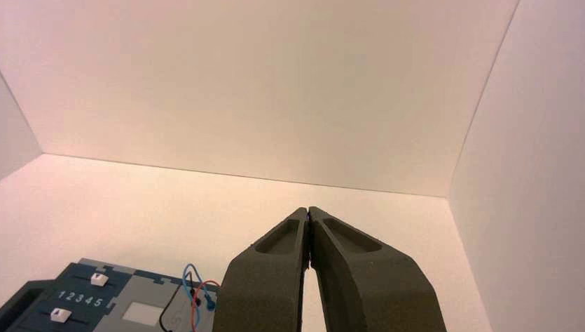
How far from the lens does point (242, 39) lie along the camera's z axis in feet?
1.903

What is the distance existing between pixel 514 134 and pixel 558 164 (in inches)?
4.01

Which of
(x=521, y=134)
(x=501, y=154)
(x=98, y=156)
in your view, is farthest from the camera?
(x=98, y=156)

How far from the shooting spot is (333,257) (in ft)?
0.306

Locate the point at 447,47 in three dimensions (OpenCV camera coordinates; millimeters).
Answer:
(276, -212, 527)

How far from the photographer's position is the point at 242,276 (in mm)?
74

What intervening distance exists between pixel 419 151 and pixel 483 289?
0.286 m

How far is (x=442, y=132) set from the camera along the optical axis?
61.5 centimetres

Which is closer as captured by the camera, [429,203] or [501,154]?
[501,154]

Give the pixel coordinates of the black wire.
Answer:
(171, 301)

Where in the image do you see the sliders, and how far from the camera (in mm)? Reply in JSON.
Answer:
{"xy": [99, 280], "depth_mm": 426}

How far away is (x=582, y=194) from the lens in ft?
1.099

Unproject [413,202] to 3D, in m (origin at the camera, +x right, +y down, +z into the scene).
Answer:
(0.278, 0.084, 0.687)

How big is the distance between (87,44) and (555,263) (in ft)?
2.962

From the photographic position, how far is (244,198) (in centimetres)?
70.1

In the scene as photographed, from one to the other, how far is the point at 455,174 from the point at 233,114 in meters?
0.513

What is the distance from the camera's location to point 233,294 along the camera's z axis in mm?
70

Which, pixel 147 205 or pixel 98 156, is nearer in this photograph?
pixel 147 205

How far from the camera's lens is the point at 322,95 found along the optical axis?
0.614 metres
